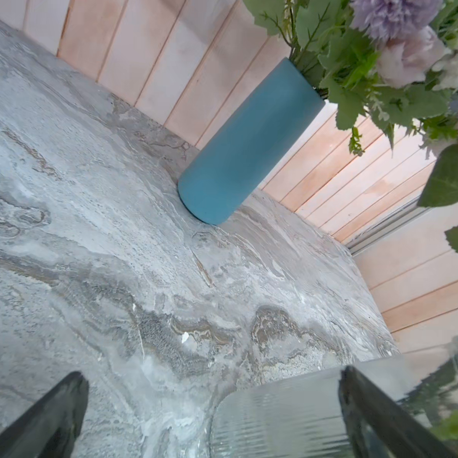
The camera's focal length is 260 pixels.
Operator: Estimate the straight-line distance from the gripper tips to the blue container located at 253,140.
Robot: approx 28.0 centimeters
